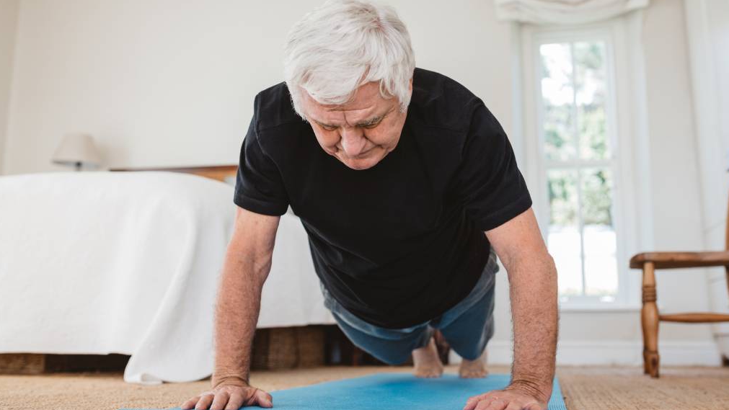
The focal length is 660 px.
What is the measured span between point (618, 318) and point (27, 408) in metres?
3.23

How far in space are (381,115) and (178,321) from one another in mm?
1145

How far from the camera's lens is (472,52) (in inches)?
161

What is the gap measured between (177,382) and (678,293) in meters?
2.85

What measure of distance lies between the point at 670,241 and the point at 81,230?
3.04 meters

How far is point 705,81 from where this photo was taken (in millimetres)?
3488

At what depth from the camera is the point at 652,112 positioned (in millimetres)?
3761

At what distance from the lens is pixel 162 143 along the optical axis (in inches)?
182

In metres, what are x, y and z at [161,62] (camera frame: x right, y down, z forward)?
(-1.46, -1.03, 4.73)

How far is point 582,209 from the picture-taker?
3967 mm

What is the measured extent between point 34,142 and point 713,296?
15.1ft

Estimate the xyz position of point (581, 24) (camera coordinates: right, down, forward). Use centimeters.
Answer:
(135, -112, 408)

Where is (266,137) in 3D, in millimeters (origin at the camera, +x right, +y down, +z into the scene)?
(-176, -122, 1182)

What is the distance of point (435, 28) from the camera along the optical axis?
4.21 m

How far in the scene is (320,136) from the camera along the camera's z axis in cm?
107

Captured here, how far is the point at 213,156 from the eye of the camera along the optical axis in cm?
451

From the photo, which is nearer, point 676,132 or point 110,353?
point 110,353

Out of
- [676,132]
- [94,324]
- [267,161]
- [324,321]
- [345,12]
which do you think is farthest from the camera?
[676,132]

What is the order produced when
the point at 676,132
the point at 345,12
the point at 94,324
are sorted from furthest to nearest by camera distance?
the point at 676,132
the point at 94,324
the point at 345,12

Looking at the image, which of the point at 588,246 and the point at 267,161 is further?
the point at 588,246

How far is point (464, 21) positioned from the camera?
4.15 metres

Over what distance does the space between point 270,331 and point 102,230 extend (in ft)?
2.59

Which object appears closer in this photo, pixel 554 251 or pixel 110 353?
pixel 110 353
